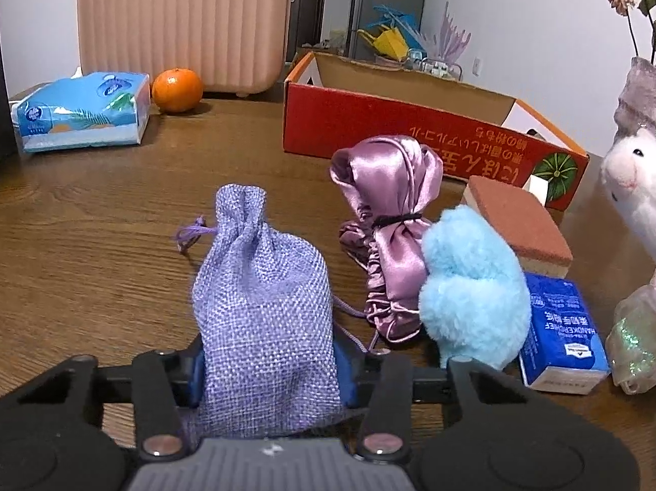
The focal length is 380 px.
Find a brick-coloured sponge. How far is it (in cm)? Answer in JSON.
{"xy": [515, 214], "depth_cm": 24.0}
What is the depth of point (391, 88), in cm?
49.6
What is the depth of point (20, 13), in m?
2.12
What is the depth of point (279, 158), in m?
0.35
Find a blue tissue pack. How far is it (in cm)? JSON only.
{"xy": [563, 357], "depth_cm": 14.4}
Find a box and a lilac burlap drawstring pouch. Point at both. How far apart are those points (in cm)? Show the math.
Box: at (339, 102), depth ≈ 31.5 cm
Lilac burlap drawstring pouch: at (260, 291), depth ≈ 13.7 cm
Offset across the image ≈ 15.5 cm
Depth offset = 31.5 - 13.7 = 17.8 cm
Straight-line distance = √(offset across the image² + depth offset²) = √(15.5² + 17.8²) = 23.6 cm
